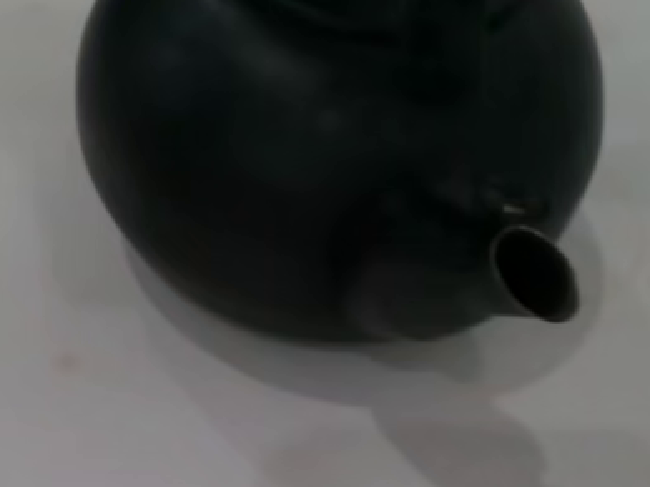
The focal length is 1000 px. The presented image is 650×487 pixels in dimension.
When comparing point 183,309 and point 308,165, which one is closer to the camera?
point 308,165

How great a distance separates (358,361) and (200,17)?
0.098m

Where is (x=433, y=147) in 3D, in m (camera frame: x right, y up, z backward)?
(0.022, 0.020, -0.211)

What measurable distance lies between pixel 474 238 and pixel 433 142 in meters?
0.037

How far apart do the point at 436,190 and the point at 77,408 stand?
0.106 meters

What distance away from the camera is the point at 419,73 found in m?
0.212

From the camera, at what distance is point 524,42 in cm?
23.0

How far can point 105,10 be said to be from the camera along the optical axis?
248 millimetres

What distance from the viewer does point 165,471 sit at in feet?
0.770

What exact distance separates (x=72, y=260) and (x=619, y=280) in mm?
160

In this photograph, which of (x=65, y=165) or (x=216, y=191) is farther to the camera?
(x=65, y=165)

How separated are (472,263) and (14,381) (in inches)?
5.01

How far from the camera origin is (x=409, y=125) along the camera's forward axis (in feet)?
0.693

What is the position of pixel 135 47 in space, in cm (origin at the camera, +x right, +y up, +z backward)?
(-4.3, 4.5, -23.3)

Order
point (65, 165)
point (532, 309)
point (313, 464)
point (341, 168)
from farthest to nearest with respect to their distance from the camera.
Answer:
point (65, 165)
point (313, 464)
point (341, 168)
point (532, 309)

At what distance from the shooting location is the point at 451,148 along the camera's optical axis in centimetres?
21.2

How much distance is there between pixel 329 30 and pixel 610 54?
207 millimetres

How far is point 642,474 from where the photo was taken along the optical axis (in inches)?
10.05

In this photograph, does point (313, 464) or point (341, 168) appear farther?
point (313, 464)

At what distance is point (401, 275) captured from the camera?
0.201 m

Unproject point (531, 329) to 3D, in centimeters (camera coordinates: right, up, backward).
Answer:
(5.8, -2.4, -28.5)

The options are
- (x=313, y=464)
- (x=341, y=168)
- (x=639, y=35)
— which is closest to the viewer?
(x=341, y=168)

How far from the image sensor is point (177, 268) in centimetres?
24.0
